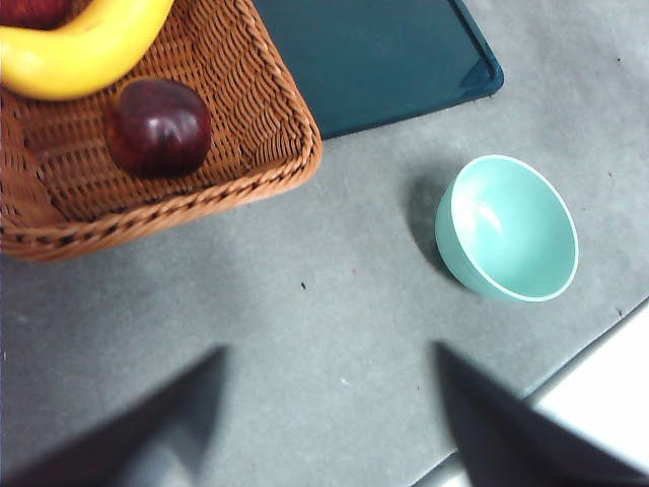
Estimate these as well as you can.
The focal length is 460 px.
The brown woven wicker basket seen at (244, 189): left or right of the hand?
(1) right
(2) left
(2)
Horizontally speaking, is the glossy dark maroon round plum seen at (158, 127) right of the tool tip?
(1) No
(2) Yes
(1)
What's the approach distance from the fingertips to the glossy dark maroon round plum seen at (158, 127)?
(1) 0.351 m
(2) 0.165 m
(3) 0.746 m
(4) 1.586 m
(2)
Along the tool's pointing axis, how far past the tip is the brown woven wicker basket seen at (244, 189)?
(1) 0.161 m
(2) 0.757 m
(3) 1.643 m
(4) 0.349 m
(1)
